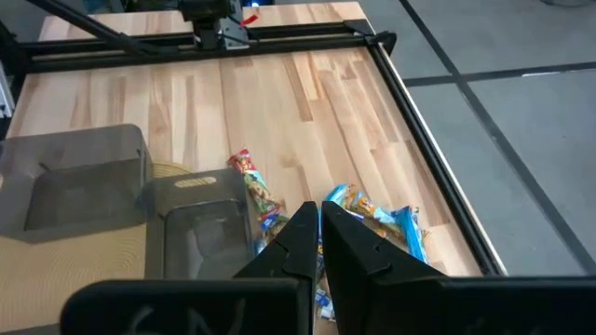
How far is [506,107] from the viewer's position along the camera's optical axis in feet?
6.196

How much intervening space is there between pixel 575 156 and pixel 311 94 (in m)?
1.922

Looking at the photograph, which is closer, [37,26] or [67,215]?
[67,215]

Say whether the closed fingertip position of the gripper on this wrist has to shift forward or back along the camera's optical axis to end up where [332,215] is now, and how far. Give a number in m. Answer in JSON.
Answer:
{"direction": "back", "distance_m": 0.018}

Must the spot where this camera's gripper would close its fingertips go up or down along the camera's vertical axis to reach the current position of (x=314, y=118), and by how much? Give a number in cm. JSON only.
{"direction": "up", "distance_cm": 11.0}

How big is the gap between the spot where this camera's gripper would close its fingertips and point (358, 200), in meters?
0.385

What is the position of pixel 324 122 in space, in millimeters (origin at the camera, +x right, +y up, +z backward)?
(56, 84, -592)

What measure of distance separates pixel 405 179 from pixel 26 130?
0.673 metres

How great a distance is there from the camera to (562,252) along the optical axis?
140.7 centimetres

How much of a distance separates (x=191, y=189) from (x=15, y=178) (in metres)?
0.265

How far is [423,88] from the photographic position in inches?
75.12

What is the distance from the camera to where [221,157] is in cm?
53.3

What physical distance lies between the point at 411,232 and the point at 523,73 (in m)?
2.292

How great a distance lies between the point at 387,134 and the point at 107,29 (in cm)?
56.7

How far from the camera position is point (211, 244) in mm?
449

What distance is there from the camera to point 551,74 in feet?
6.880

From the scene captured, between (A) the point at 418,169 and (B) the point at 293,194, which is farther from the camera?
(A) the point at 418,169

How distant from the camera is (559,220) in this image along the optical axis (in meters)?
1.497

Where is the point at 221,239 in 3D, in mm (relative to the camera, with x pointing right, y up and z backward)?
(-112, -111, -453)

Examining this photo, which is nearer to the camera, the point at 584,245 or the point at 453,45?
the point at 584,245

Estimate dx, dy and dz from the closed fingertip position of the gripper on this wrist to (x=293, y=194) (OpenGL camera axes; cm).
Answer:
(-1.4, -3.0, -39.7)

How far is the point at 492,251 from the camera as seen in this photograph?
1.537 ft

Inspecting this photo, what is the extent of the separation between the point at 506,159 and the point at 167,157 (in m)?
1.801

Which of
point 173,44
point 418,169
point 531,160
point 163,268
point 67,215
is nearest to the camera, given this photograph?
point 163,268

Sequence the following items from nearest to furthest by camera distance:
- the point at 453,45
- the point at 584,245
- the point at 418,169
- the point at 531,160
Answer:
1. the point at 418,169
2. the point at 584,245
3. the point at 531,160
4. the point at 453,45

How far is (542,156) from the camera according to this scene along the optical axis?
1.705m

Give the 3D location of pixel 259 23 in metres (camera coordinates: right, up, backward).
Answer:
(-0.087, 0.338, -0.721)
